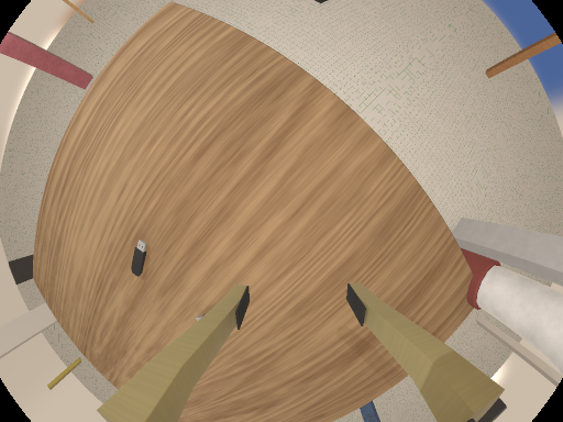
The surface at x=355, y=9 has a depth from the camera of 83.8 cm.
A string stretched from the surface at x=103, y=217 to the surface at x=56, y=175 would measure 19.3 cm.
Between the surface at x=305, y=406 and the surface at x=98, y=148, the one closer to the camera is the surface at x=98, y=148.
